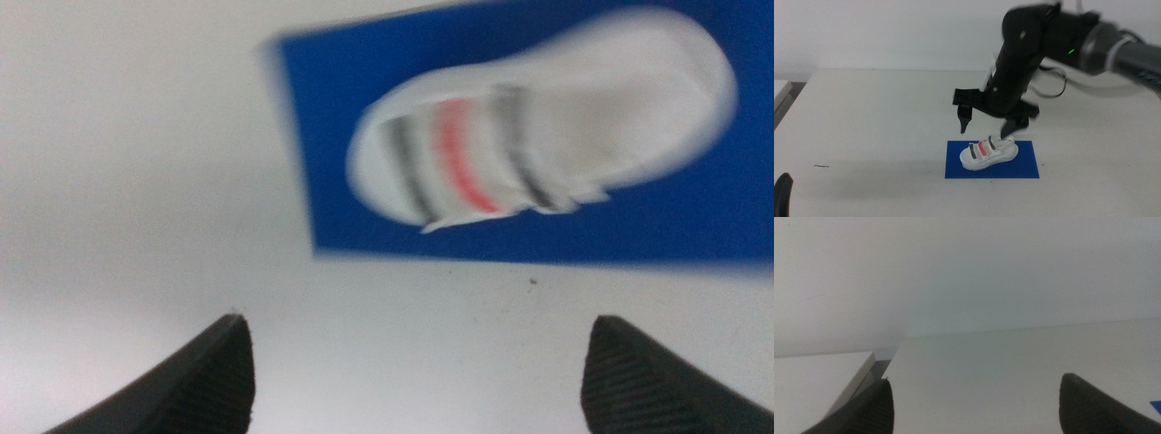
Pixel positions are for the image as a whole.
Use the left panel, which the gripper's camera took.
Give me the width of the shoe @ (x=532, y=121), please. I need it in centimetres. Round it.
About 6cm

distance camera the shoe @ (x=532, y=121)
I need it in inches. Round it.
About 7in

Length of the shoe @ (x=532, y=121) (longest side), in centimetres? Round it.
About 15cm

